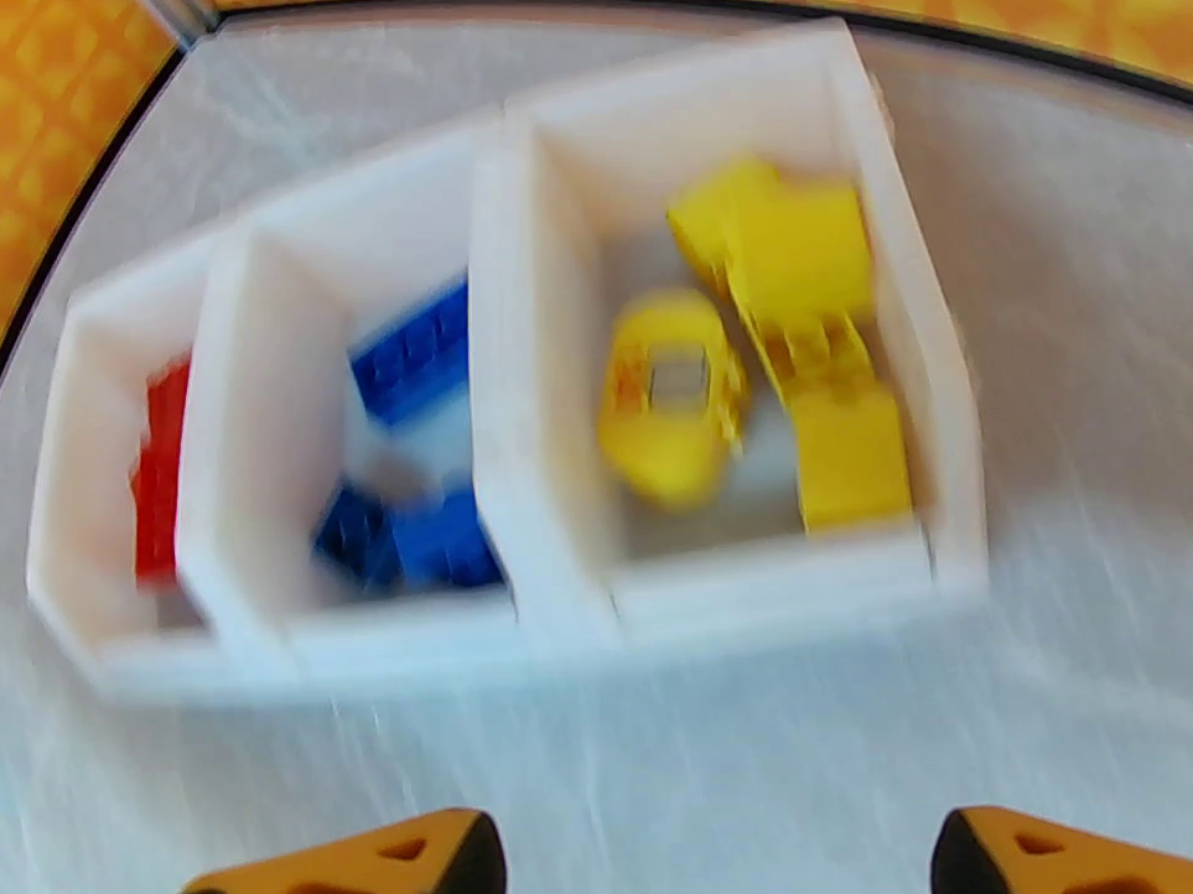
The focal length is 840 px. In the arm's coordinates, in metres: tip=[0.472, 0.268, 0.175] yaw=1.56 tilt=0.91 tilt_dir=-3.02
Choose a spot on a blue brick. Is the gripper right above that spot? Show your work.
Blue brick: pixel (357, 533)
Where the gripper would land: (801, 786)
Offset right in the picture ≈ -0.155 m
Offset up in the picture ≈ 0.085 m
Picture right, in the arm's axes = (cos(yaw), sin(yaw)) = (cos(1.56), sin(1.56)) = (0.011, 1.000)
Picture up, in the arm's axes = (-sin(yaw), cos(yaw)) = (-1.000, 0.011)
Move = offset right * picture right + offset up * picture up = -0.155 * (0.011, 1.000) + 0.085 * (-1.000, 0.011) = (-0.087, -0.154) m
Goal = tip + move = (0.472, 0.268) + (-0.087, -0.154) = (0.385, 0.114) m
Distance to move = sqrt((-0.087)^2 + (-0.154)^2) = 0.177 m
Lined up (within 0.02 m)? 0.177 >= 0.02, so no
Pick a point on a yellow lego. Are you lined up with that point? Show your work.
Yellow lego: pixel (670, 422)
Where the gripper would land: (801, 786)
Offset right in the picture ≈ -0.034 m
Offset up in the picture ≈ 0.113 m
Picture right, in the arm's axes = (cos(yaw), sin(yaw)) = (cos(1.56), sin(1.56)) = (0.011, 1.000)
Picture up, in the arm's axes = (-sin(yaw), cos(yaw)) = (-1.000, 0.011)
Move = offset right * picture right + offset up * picture up = -0.034 * (0.011, 1.000) + 0.113 * (-1.000, 0.011) = (-0.113, -0.033) m
Goal = tip + move = (0.472, 0.268) + (-0.113, -0.033) = (0.359, 0.235) m
Distance to move = sqrt((-0.113)^2 + (-0.033)^2) = 0.118 m
Lined up (within 0.02 m)? 0.118 >= 0.02, so no
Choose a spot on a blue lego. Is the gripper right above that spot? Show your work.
Blue lego: pixel (418, 360)
Where the gripper would land: (801, 786)
Offset right in the picture ≈ -0.138 m
Offset up in the picture ≈ 0.154 m
Picture right, in the arm's axes = (cos(yaw), sin(yaw)) = (cos(1.56), sin(1.56)) = (0.011, 1.000)
Picture up, in the arm's axes = (-sin(yaw), cos(yaw)) = (-1.000, 0.011)
Move = offset right * picture right + offset up * picture up = -0.138 * (0.011, 1.000) + 0.154 * (-1.000, 0.011) = (-0.156, -0.136) m
Goal = tip + move = (0.472, 0.268) + (-0.156, -0.136) = (0.316, 0.132) m
Distance to move = sqrt((-0.156)^2 + (-0.136)^2) = 0.207 m
Lined up (within 0.02 m)? 0.207 >= 0.02, so no
